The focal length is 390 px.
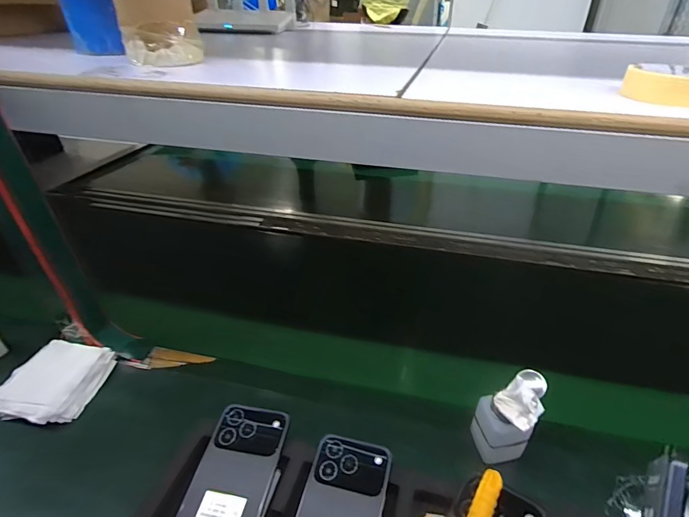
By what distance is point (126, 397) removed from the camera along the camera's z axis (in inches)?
22.66

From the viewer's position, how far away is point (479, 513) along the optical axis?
298 millimetres

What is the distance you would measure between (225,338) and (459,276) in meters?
0.511

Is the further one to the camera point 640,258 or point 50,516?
point 640,258

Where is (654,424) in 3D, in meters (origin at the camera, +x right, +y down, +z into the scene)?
(0.533, 0.285, 0.625)

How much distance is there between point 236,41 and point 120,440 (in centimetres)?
83.0

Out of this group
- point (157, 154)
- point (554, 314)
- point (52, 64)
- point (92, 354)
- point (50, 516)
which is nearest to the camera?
point (50, 516)

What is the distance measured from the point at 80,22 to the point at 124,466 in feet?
1.942

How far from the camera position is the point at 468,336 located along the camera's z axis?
0.874 metres

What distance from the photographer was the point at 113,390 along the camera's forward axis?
1.954 feet

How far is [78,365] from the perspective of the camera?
59.6 centimetres

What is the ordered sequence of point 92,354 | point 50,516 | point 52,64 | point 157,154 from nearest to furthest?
1. point 50,516
2. point 52,64
3. point 92,354
4. point 157,154

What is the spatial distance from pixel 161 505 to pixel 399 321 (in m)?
0.595

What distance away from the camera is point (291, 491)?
38.3cm

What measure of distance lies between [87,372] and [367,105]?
0.548 meters

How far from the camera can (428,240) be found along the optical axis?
94.3 cm

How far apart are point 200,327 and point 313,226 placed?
0.376m

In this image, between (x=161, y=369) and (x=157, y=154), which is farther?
(x=157, y=154)

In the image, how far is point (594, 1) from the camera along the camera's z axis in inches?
76.53

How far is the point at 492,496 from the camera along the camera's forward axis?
0.308 meters

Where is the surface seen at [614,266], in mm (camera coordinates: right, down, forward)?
(595, 18, 809)

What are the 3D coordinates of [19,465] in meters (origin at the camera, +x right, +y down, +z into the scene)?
(-0.395, 0.254, 0.513)
